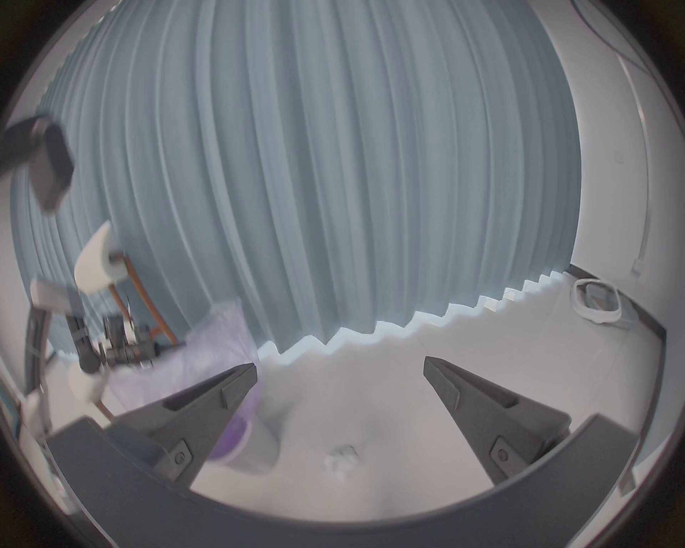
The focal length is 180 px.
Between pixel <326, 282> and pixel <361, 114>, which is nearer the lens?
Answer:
Pixel <361, 114>
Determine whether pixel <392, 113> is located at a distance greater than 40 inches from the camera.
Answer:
No
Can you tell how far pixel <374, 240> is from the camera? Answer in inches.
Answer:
26.2 inches
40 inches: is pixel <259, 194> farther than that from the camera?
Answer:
No
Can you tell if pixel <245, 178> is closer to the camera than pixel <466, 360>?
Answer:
Yes
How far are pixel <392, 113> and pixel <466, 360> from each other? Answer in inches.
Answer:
35.7 inches
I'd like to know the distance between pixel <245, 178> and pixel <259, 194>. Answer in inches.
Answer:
2.7 inches
